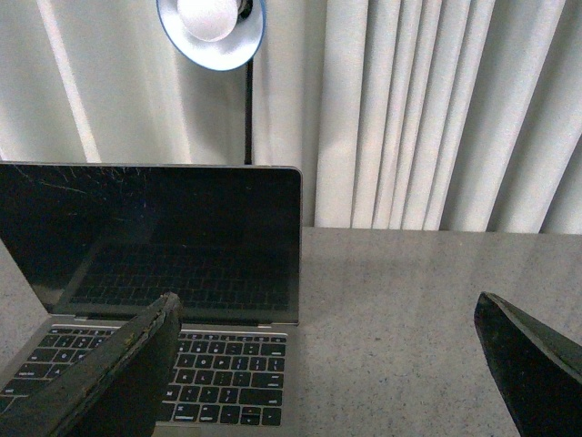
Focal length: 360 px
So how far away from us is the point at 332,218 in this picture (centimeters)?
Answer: It's about 62.7 centimeters away.
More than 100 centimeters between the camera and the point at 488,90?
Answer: no
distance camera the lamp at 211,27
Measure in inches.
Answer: Close to 14.1 inches.
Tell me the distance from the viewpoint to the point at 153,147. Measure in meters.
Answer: Somewhere near 0.622 meters.
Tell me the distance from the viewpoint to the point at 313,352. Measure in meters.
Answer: Its depth is about 0.402 meters.
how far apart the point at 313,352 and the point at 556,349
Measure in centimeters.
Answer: About 34.9 centimeters apart.
